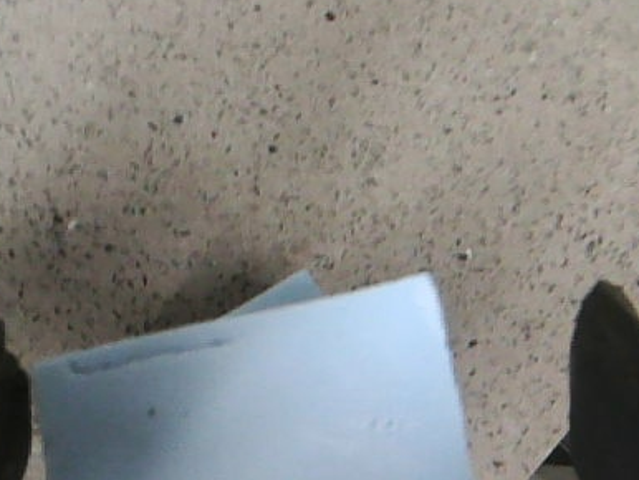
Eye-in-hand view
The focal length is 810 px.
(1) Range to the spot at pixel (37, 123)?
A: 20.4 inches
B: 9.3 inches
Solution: B
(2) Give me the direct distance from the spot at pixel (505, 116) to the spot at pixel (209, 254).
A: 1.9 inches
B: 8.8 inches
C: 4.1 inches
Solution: C
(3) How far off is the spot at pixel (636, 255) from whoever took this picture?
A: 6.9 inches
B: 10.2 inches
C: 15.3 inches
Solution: B
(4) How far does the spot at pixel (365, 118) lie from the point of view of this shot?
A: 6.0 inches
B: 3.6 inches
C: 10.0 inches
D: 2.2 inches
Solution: C
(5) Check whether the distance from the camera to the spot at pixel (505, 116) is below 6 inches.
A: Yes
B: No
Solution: B
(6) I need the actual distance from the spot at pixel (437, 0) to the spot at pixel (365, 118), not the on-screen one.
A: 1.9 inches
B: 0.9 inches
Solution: A
